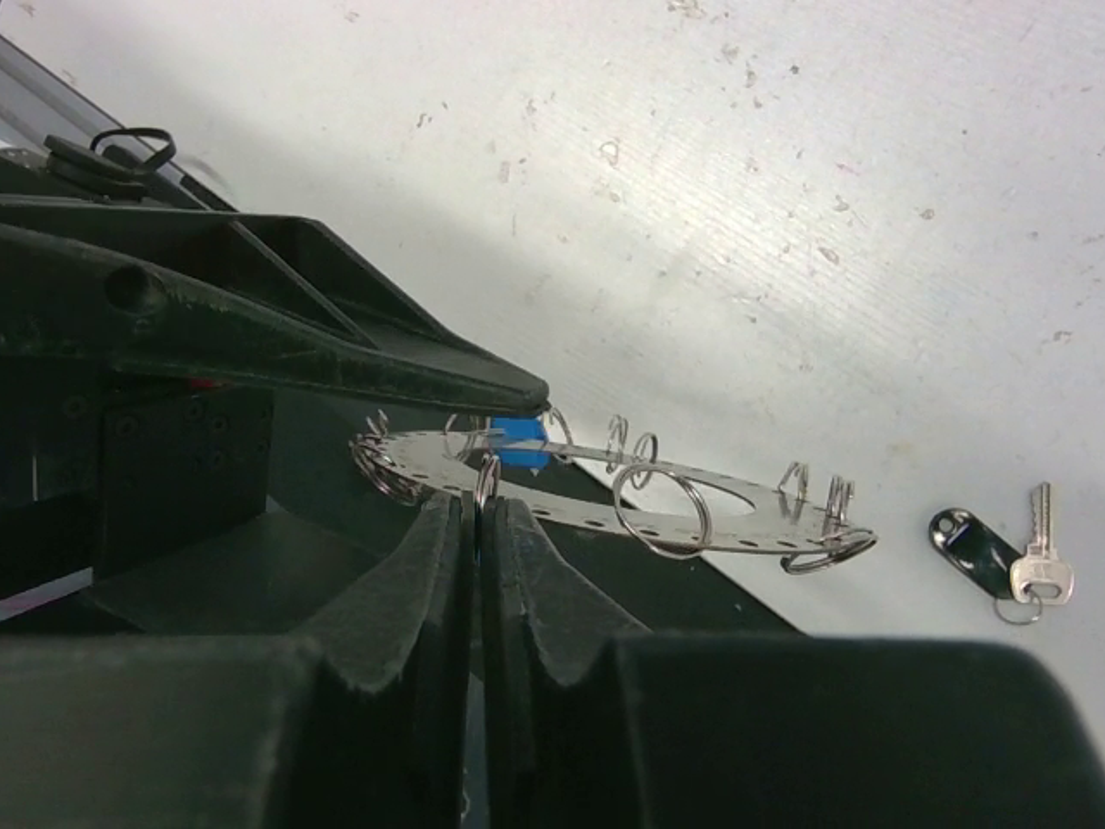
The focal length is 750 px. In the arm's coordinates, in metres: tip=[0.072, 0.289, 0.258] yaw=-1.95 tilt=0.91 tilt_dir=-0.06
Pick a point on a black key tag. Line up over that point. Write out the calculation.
Black key tag: at (971, 544)
Where the gripper would land: (663, 438)
Gap right in the image ≈ 0.138 m
Gap up in the image ≈ -0.045 m
Image right, in the arm's axes = (cos(yaw), sin(yaw)) = (cos(-1.95), sin(-1.95)) = (-0.370, -0.929)
Image up, in the arm's axes = (-sin(yaw), cos(yaw)) = (0.929, -0.370)
Move = gap right × image right + gap up × image up = 0.138 × (-0.370, -0.929) + (-0.045) × (0.929, -0.370) = (-0.093, -0.112) m
Target = tip + move = (0.072, 0.289) + (-0.093, -0.112) = (-0.021, 0.177) m
Length of the move = √((-0.093)² + (-0.112)²) = 0.146 m
Lined up before moving (within 0.02 m)? 0.146 ≥ 0.02, so no
